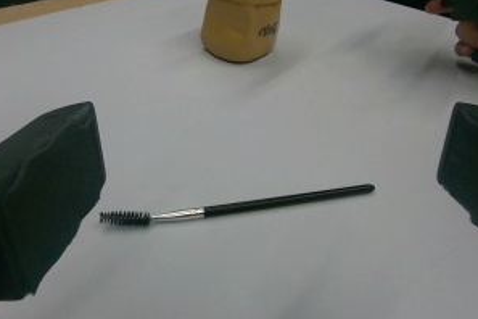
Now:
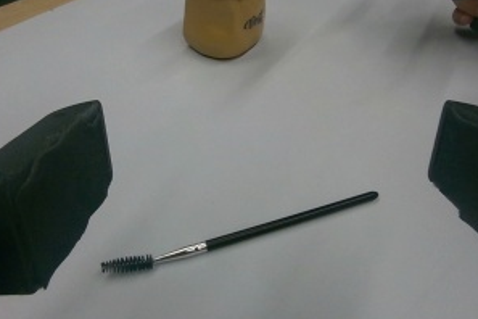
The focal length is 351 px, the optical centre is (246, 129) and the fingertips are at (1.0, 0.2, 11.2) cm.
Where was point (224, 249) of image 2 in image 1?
[221, 217]
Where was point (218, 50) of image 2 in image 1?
[231, 53]
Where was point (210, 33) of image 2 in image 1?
[226, 35]
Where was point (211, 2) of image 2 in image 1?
[231, 6]
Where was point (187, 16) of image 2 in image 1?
[206, 20]
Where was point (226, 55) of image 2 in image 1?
[239, 59]
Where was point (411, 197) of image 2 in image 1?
[408, 193]
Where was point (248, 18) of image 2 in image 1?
[263, 26]
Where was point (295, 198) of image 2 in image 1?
[293, 183]
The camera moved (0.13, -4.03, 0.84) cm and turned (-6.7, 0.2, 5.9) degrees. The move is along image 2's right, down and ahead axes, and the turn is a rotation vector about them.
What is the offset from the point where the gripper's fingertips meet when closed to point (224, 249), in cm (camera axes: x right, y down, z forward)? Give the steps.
Same point in image 1: (221, 217)
Lens distortion: small
With the camera's turn undone = (221, 217) rotated by (6.7, -0.2, -5.9) degrees = (227, 177)
Parallax in y = 177 - 249 = -72 px
Pixels from centre = 177 - 129 = 48 px
Depth = (focal length * move down - pixels from centre * move ahead) / parallax = (351 * (-4.03) - 48 * 0.84) / (-72) = (-1414.53 - 40.32) / (-72) = -1454.85 / (-72) = 20.2 cm
Right of the camera = (x - centre x) * depth / focal length = (224 - 246) * 20.2 / 351 = -1.3 cm
Down from the camera = (y - centre y) * depth / focal length = (249 - 129) * 20.2 / 351 = 6.9 cm
From the fingertips = (right, down, depth) - fingertips = (-1.3, 6.9, 20.2) - (1.0, 0.2, 11.2) = (-2.3, 6.7, 9.0) cm
Between the fingers? no
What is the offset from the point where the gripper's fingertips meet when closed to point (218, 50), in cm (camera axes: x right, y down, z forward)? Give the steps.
Same point in image 1: (231, 53)
Lens distortion: small
With the camera's turn undone = (231, 53) rotated by (6.7, -0.2, -5.9) degrees = (219, 11)
Parallax in y = 11 - 50 = -39 px
Pixels from centre = 11 - 129 = -118 px
Depth = (focal length * move down - pixels from centre * move ahead) / parallax = (351 * (-4.03) - (-118) * 0.84) / (-39) = (-1414.53 - (-99.12)) / (-39) = -1315.41 / (-39) = 33.7 cm
Right of the camera = (x - centre x) * depth / focal length = (218 - 246) * 33.7 / 351 = -2.7 cm
Down from the camera = (y - centre y) * depth / focal length = (50 - 129) * 33.7 / 351 = -7.6 cm
From the fingertips = (right, down, depth) - fingertips = (-2.7, -7.6, 33.7) - (1.0, 0.2, 11.2) = (-3.7, -7.8, 22.5) cm
Between the fingers? no
